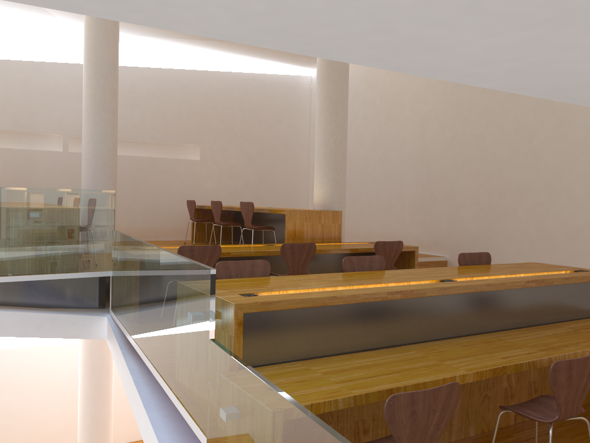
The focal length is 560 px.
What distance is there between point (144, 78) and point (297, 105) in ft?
9.55

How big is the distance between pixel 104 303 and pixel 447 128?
4.96 meters

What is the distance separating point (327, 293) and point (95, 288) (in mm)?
3392

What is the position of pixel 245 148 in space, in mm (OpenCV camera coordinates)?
(-899, -1315, 10046)

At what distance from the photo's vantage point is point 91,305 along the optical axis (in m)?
5.53

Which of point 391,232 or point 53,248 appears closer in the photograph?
point 53,248

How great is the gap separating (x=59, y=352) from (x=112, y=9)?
9148mm

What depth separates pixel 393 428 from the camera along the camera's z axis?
209 cm

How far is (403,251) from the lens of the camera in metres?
6.22

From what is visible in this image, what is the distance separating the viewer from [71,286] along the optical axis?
541 centimetres

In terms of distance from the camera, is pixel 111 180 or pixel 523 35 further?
pixel 111 180

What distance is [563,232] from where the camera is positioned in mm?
6123

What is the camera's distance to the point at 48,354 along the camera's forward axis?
8.55 m

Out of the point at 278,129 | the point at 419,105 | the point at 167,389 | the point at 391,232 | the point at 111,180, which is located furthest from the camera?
the point at 278,129

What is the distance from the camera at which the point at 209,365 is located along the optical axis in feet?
8.30

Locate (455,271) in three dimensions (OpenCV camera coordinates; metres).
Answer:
(1.18, 0.36, 4.05)

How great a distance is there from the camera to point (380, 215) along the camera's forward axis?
8896 millimetres

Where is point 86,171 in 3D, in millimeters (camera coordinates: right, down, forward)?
(-2610, -629, 6990)

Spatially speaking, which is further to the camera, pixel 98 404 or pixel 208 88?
pixel 208 88

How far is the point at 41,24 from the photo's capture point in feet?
27.2

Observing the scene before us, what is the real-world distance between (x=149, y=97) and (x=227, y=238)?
2651 mm

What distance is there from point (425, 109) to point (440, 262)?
87.3 inches

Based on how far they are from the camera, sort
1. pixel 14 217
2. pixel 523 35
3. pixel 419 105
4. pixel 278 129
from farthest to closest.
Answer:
pixel 278 129 → pixel 419 105 → pixel 14 217 → pixel 523 35
